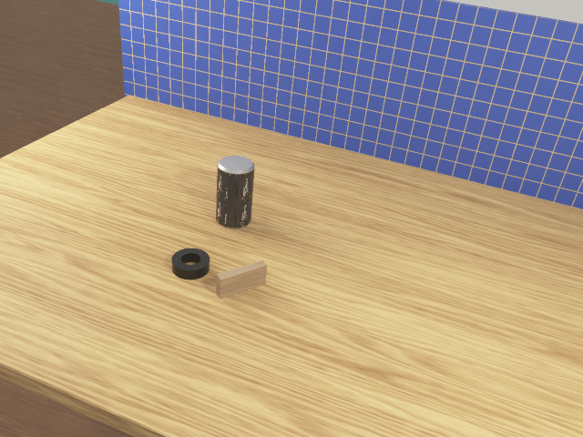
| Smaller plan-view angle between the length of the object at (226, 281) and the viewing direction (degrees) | 53 |
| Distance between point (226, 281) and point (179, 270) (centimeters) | 8.9 |
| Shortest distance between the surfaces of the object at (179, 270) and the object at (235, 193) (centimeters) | 10.1 |
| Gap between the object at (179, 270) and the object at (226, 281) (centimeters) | 4.7 |
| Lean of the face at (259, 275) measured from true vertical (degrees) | 0 |
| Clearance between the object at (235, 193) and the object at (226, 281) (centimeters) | 14.7 |
